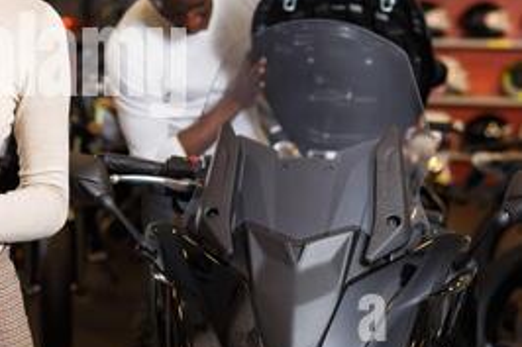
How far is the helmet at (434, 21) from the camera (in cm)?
806.2
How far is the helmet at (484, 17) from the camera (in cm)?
808.6
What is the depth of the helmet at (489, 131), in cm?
784.0
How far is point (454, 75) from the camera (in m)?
7.965
